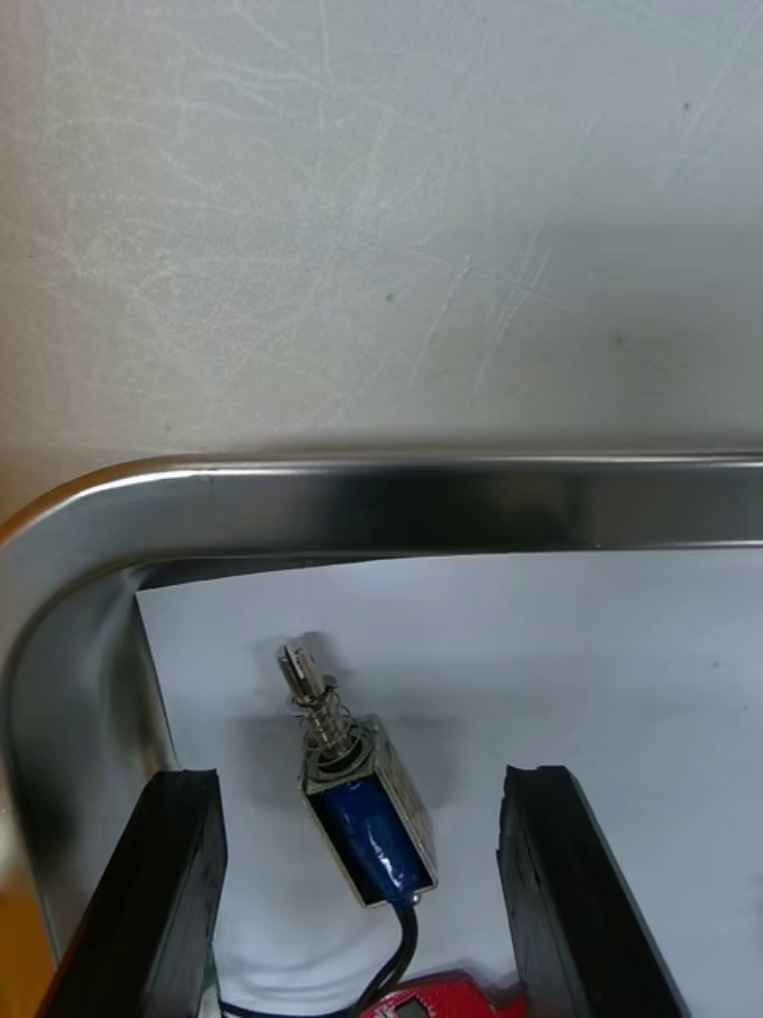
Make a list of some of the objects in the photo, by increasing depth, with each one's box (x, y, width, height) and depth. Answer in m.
1. silver metal tray: [0, 455, 763, 501]; 0.098 m
2. blue metal solenoid: [278, 644, 159, 263]; 0.105 m
3. white paper sheet: [140, 550, 623, 468]; 0.115 m
4. red object: [362, 975, 163, 43]; 0.135 m

